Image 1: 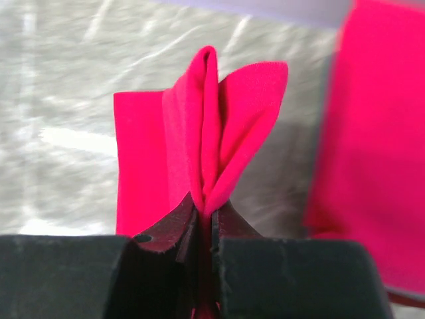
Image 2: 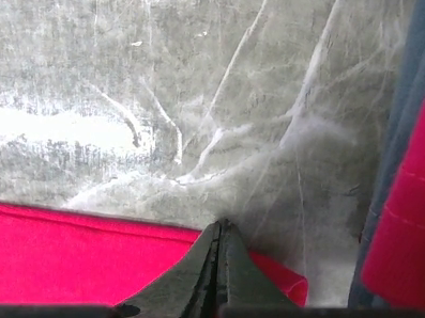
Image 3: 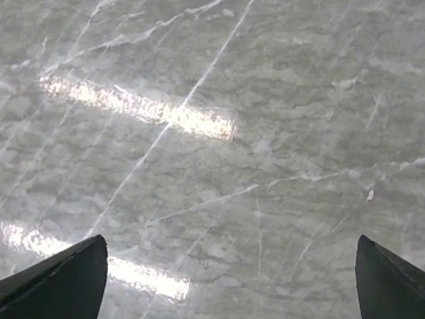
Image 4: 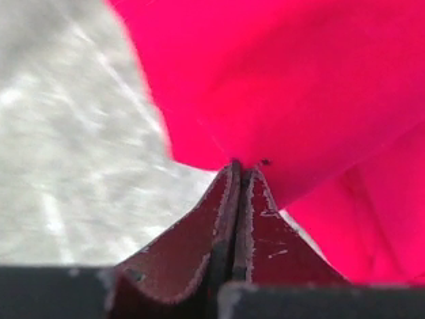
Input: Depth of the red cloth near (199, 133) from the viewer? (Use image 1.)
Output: 4.6 inches
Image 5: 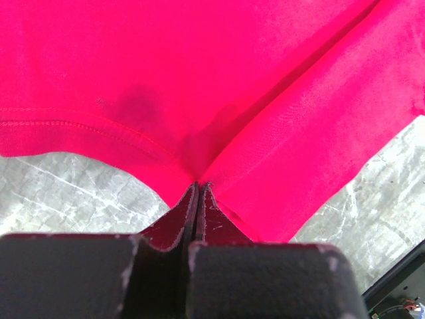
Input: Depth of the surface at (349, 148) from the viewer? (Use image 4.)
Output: 6.8 inches
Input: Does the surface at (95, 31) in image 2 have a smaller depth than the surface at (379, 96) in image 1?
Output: yes
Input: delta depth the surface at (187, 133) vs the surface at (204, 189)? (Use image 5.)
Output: 1.4 inches
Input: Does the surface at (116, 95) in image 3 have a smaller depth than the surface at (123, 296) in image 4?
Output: no
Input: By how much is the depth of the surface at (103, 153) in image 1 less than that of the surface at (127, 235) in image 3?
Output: 3.1 inches
